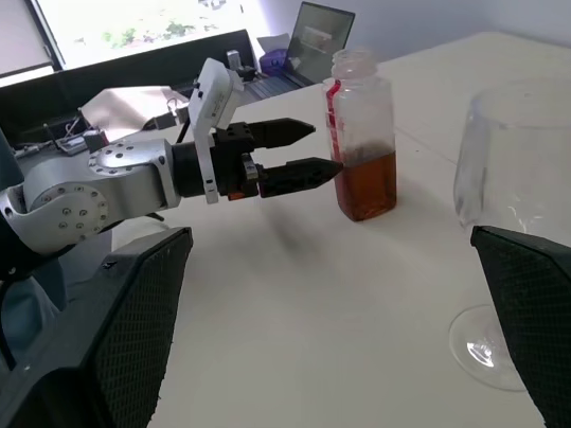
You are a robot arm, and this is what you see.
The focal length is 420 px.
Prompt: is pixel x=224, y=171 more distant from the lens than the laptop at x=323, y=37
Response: no

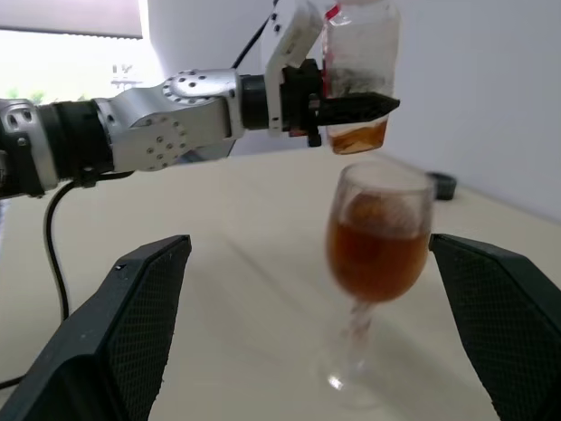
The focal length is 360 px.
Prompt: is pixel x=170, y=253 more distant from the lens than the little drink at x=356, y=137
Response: no

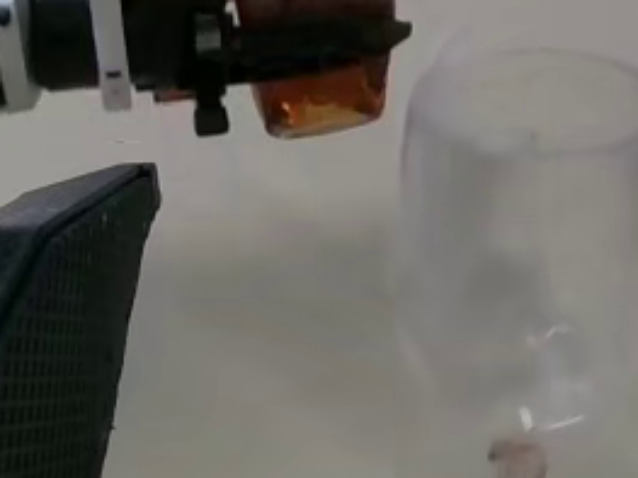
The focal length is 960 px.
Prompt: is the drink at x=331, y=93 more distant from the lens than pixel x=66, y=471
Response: yes

